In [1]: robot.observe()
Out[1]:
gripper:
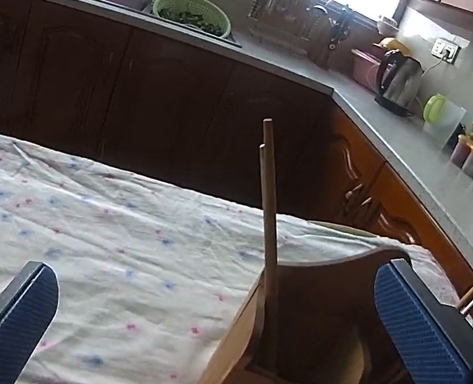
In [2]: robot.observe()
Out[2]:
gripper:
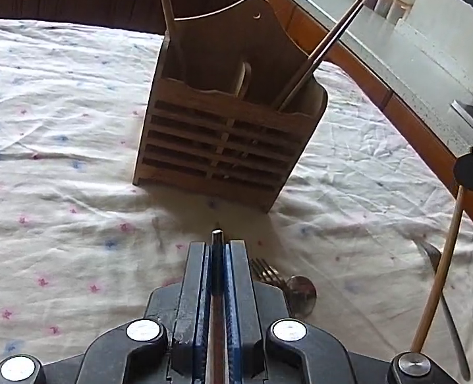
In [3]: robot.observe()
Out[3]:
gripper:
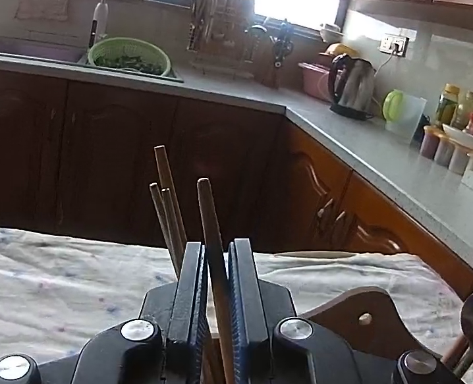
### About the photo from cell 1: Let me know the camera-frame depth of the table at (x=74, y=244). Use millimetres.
Approximately 384 millimeters

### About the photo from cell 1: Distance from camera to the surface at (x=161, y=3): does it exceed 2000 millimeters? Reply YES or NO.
NO

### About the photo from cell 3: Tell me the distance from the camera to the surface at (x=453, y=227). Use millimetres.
Approximately 660 millimeters

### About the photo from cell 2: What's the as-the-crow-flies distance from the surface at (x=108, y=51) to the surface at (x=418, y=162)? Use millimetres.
Approximately 505 millimeters

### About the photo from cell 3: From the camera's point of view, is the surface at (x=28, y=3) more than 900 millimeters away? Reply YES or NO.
YES

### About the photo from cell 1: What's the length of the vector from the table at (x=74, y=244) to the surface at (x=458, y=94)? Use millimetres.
Approximately 1574 millimeters

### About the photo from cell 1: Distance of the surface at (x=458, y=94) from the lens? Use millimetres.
Approximately 1451 millimeters

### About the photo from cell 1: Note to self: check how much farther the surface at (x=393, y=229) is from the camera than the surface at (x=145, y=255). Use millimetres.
Approximately 500 millimeters

